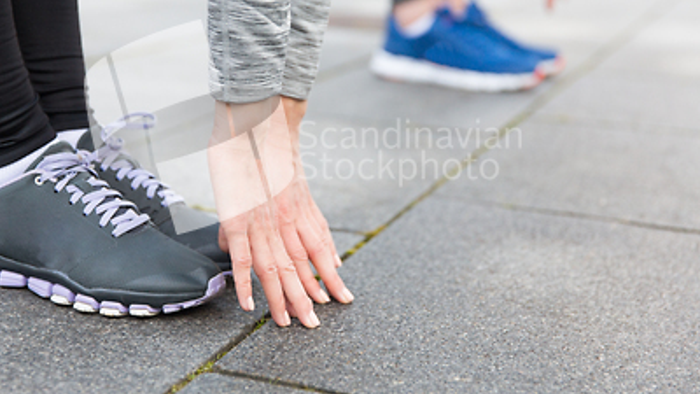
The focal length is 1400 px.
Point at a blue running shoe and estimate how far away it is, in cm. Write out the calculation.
Pixel: (455, 58)
Edge pixels: (380, 49), (539, 70)
Apparent span = sqrt((539 - 380)**2 + (70 - 49)**2) = 160 px
Physical span ~ 24.0 cm
Depth = focal length * physical span / apparent span = 1400 * 24.0 / 160 = 210.0 cm
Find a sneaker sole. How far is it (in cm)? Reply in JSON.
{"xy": [58, 289], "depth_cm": 119.8}
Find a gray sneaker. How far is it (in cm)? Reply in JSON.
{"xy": [70, 244], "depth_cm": 120.0}
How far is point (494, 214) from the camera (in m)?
1.49
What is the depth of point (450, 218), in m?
1.47
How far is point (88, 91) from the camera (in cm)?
132.7
